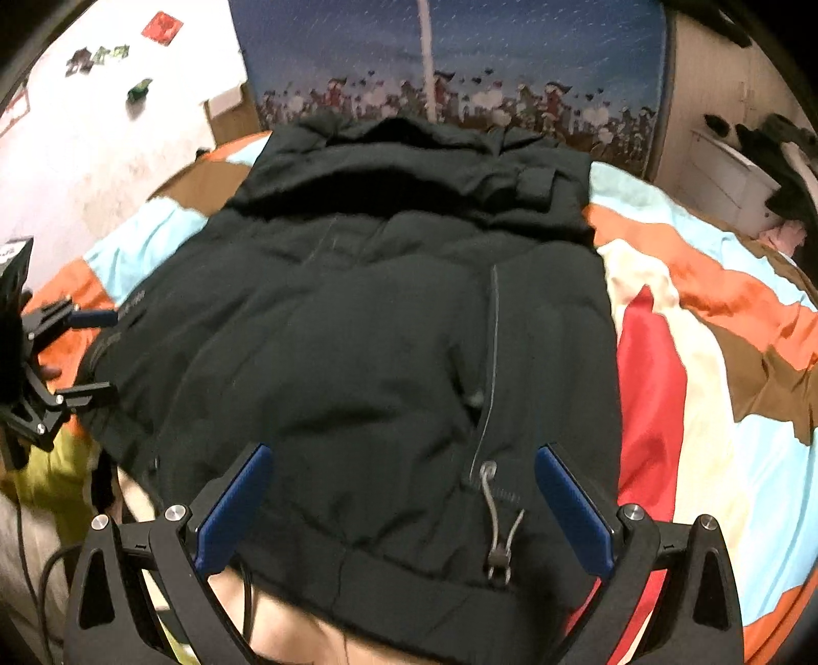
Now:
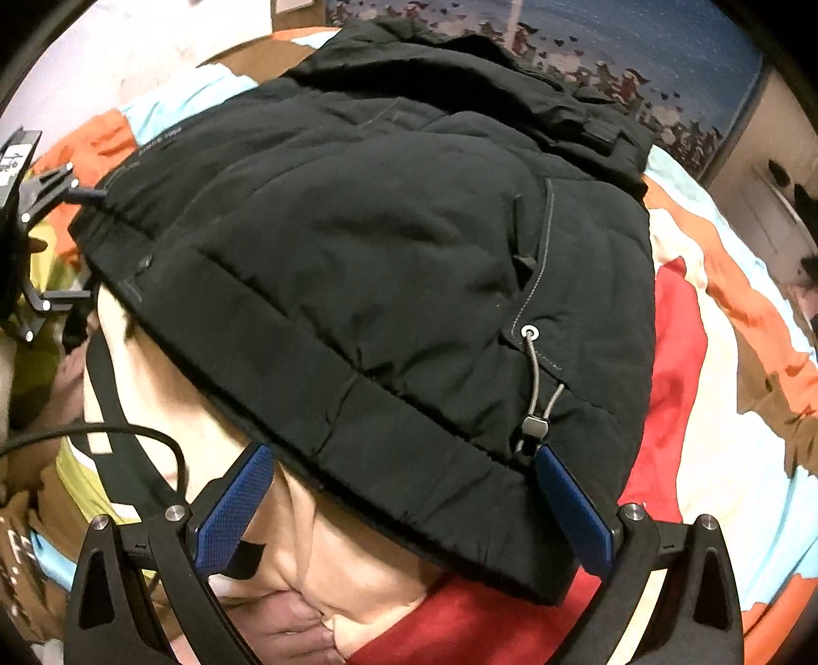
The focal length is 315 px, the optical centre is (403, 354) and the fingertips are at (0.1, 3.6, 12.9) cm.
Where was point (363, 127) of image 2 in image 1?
[306, 267]
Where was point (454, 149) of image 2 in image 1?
[389, 286]
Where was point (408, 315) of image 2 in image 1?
[374, 497]
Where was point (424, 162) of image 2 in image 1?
[363, 319]
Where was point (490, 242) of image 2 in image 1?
[435, 400]
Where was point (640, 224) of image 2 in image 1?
[592, 280]
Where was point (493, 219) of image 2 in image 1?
[434, 371]
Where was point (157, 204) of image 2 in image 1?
[145, 398]
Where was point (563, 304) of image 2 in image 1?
[517, 428]
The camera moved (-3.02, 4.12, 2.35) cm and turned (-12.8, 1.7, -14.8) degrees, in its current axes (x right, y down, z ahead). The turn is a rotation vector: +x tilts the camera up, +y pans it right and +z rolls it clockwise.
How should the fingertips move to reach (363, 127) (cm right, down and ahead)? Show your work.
Match in image 1: (306, 267)
Lens distortion: too large to triangulate
Estimated depth ≈ 23.3 cm
Right of the camera ≈ -3.7 cm
Down from the camera ≈ -21.0 cm
From the fingertips = (right, down, depth) - fingertips = (-3.7, -21.0, 23.3) - (0.1, 3.6, 12.9) = (-3.8, -24.6, 10.4) cm
If I closed now, would that point be between the fingertips? no
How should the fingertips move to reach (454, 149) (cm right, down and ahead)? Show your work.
Match in image 1: (389, 286)
Lens distortion: too large to triangulate
Estimated depth ≈ 16.2 cm
Right of the camera ≈ 3.1 cm
Down from the camera ≈ -12.7 cm
From the fingertips = (right, down, depth) - fingertips = (3.1, -12.7, 16.2) - (0.1, 3.6, 12.9) = (3.0, -16.3, 3.3) cm
If I closed now, would that point be between the fingertips? no
